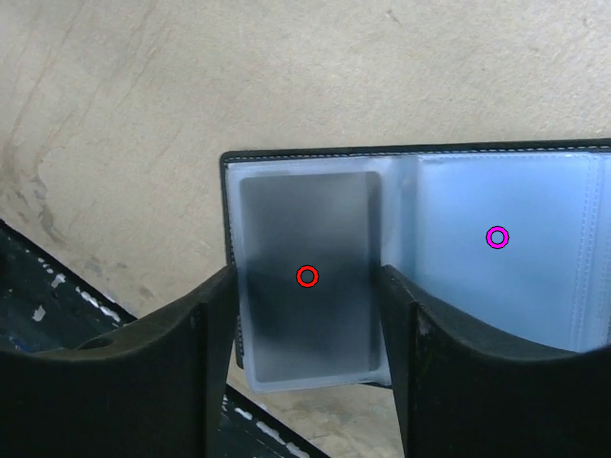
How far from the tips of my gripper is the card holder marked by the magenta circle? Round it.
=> 3 in
